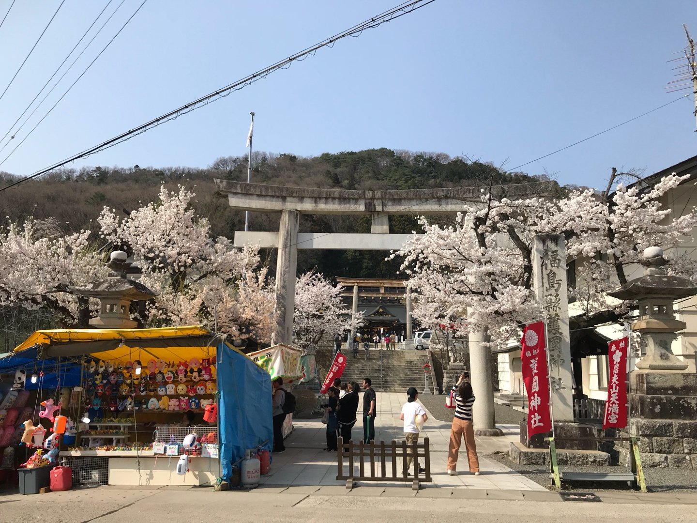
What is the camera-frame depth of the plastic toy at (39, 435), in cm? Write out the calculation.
Edge pixels: (42, 425), (36, 447)
Actual span parallel to the image plane ≈ 39.4 cm
Apparent span = √((42 - 36)² + (447 - 425)²) = 23 px
Focal length ≈ 520 px
Distance = focal length · actual span / apparent span = 520 · 39.4 / 23 = 890.8 cm
